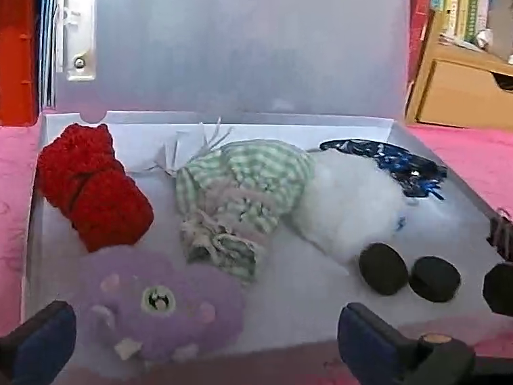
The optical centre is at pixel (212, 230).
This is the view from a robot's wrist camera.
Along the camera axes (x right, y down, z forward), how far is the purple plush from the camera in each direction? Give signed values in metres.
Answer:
(-0.028, 0.049, 0.211)
